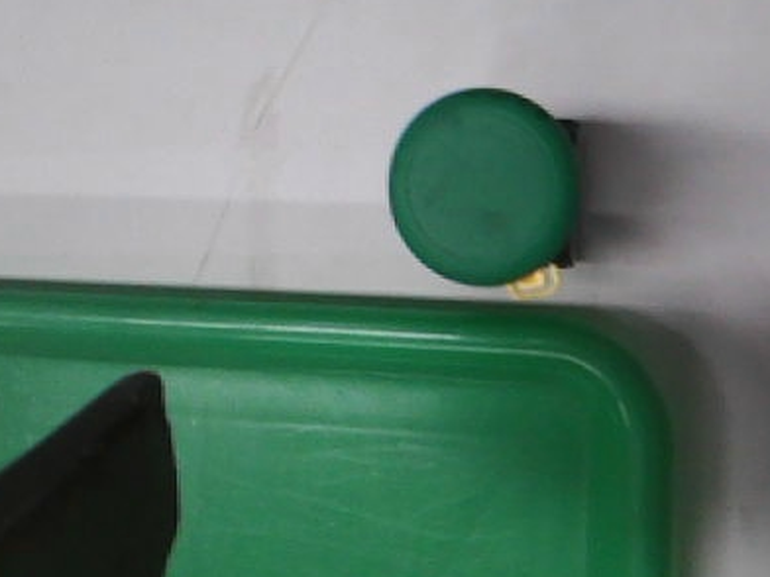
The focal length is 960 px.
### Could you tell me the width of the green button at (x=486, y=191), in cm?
Just about 3.8 centimeters.

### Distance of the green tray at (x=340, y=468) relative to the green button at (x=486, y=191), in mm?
Roughly 118 millimeters in a straight line.

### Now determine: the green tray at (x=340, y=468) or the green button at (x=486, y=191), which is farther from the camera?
It's the green tray.

